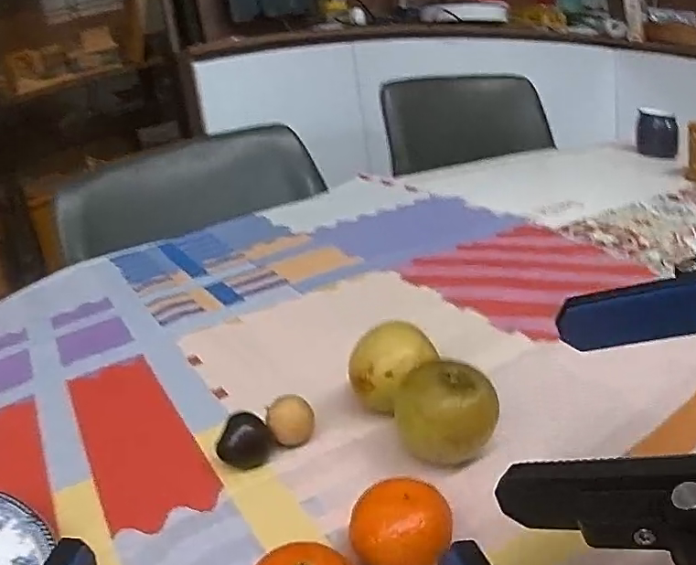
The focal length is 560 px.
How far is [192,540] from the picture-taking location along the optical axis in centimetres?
22.3

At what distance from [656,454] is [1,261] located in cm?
132.2

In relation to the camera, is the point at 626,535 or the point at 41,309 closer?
the point at 626,535

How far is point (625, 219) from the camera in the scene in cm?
60.1

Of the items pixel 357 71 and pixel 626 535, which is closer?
pixel 626 535

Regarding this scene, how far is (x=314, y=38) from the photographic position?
1.221 metres

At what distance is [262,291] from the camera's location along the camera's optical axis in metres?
0.475

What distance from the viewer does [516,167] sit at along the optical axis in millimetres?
837

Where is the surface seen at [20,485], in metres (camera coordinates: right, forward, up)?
(-0.185, 0.263, -0.109)

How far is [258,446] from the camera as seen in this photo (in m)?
0.264

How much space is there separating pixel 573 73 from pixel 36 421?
6.166ft

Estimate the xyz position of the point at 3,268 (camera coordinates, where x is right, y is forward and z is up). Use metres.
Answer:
(-0.798, 1.148, 0.067)

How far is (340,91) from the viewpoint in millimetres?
1288

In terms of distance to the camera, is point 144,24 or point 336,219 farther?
point 144,24

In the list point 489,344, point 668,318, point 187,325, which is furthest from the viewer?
point 187,325

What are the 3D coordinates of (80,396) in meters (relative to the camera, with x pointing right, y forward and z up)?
(-0.182, 0.347, -0.073)

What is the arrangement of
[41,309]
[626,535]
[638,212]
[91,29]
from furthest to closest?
[91,29]
[638,212]
[41,309]
[626,535]

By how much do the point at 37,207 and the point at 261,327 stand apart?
923 mm

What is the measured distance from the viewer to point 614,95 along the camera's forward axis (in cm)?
186.3

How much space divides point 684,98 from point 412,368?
192.8 cm

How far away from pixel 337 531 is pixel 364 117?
1.232 m

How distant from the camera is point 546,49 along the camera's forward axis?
161.1cm

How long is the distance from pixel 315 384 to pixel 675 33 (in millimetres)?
2079
